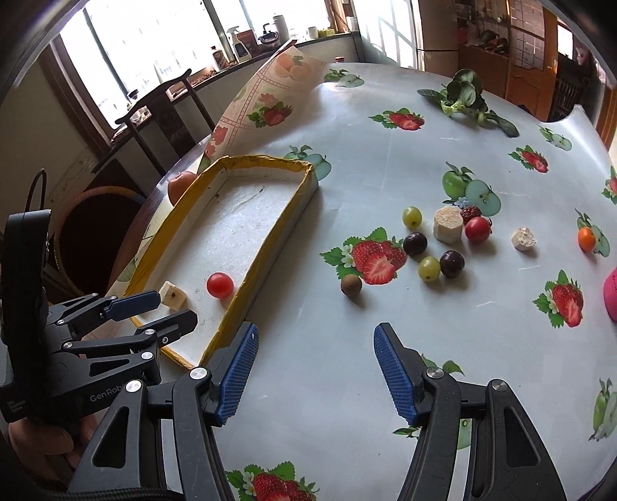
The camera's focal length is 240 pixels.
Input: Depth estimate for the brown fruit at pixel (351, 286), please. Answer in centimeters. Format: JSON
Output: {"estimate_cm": 22.6}
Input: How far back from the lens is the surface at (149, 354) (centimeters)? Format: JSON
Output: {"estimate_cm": 9.8}
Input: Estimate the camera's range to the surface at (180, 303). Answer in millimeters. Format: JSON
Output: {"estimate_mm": 265}
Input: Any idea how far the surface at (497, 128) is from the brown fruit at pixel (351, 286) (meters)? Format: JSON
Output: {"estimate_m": 0.427}
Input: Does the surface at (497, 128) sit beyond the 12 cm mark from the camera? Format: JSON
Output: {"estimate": true}
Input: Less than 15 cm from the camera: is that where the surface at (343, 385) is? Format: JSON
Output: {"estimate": false}
